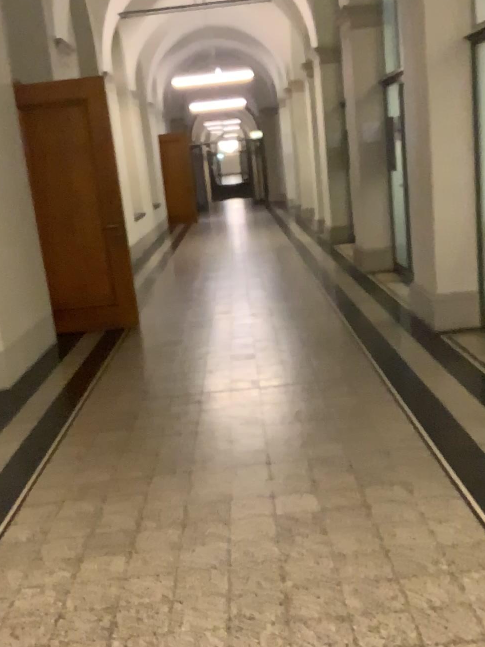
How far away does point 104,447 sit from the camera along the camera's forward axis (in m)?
4.47

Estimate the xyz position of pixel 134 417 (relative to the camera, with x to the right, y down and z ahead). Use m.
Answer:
(-0.66, 0.58, 4.93)

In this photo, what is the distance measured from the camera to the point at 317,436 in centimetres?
434

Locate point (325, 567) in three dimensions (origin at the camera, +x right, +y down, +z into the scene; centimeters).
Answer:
(31, 91, 295)

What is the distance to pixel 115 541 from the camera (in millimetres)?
3333

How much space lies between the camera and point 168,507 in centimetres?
362

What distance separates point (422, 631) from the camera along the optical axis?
8.17 feet

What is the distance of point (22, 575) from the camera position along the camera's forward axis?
10.3ft

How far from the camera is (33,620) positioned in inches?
110

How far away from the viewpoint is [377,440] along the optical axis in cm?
421

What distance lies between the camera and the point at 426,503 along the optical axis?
3403 mm
